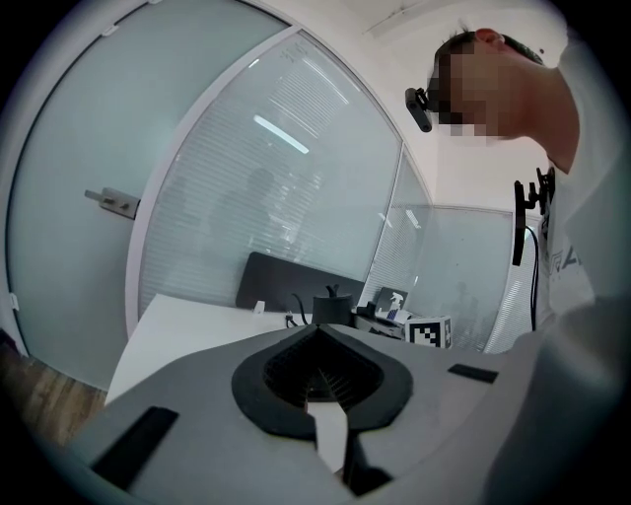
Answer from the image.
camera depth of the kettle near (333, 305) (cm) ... 33
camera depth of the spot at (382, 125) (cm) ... 93
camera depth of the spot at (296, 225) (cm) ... 67
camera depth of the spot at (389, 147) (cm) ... 102
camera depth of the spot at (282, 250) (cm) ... 65
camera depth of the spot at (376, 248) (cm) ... 109
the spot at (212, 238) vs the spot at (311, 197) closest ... spot at (212, 238)
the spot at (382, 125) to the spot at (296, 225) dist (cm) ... 112
